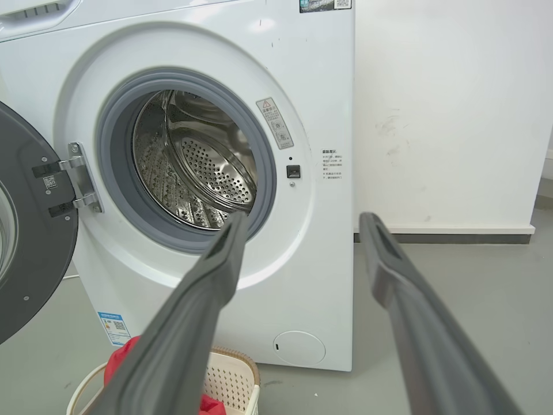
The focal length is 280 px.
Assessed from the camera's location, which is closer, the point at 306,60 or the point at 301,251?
the point at 306,60

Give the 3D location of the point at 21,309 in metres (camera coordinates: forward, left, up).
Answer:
(0.517, 0.450, -0.179)

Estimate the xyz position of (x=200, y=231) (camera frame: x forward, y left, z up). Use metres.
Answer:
(0.616, 0.160, -0.050)

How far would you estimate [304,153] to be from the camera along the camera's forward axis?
45.2 centimetres

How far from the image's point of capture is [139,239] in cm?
61.3

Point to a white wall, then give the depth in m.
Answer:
(449,116), 0.885 m

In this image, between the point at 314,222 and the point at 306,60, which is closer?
the point at 306,60

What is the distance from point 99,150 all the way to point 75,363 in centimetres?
59.9

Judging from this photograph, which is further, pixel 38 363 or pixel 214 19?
pixel 38 363

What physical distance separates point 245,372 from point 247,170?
553 millimetres

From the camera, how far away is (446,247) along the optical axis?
1036mm

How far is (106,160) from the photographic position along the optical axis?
21.89 inches

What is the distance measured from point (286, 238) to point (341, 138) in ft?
0.686

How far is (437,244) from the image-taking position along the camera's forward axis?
1.064 meters

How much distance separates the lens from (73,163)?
1.798 feet

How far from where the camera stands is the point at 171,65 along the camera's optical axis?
44.9cm

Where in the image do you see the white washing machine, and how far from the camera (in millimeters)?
(312, 87), 395 millimeters

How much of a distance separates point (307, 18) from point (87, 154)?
1.529 ft

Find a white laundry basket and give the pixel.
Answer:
(231,374)

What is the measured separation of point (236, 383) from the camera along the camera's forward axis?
567 mm
